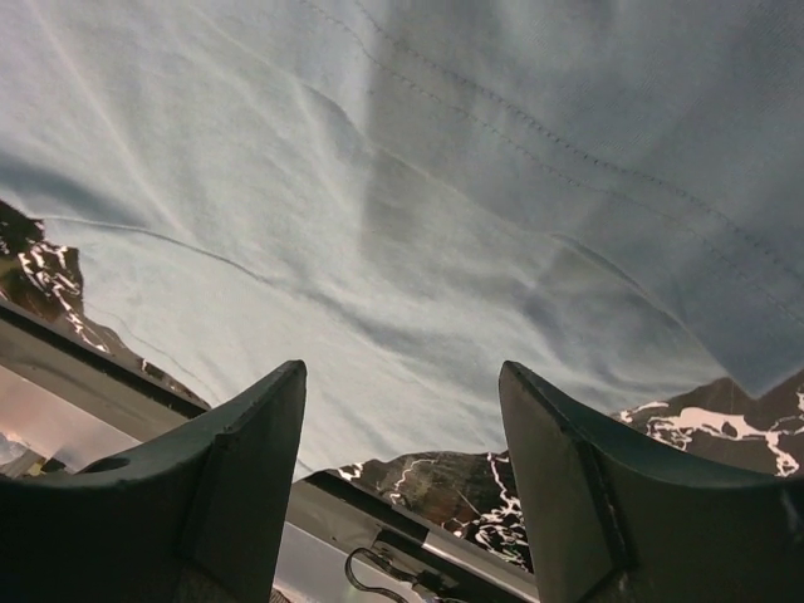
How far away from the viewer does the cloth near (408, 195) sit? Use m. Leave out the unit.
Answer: 0.151
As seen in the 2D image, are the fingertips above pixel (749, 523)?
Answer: yes
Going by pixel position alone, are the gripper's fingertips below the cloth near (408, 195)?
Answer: yes
